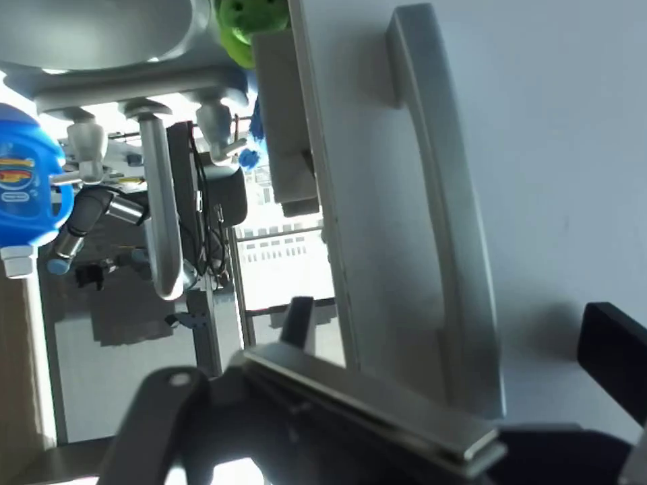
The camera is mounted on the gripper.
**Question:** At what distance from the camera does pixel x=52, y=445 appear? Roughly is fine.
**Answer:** approximately 96 in

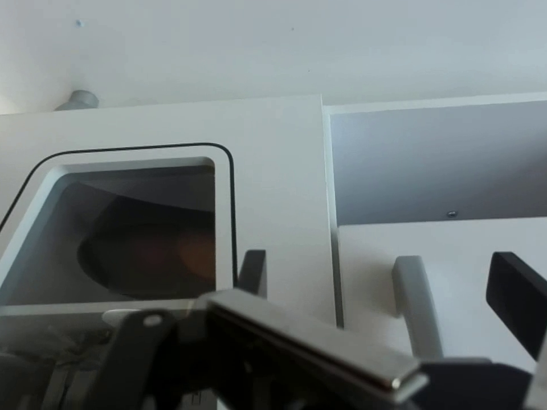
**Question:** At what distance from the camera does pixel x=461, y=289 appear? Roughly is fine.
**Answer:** approximately 8 in

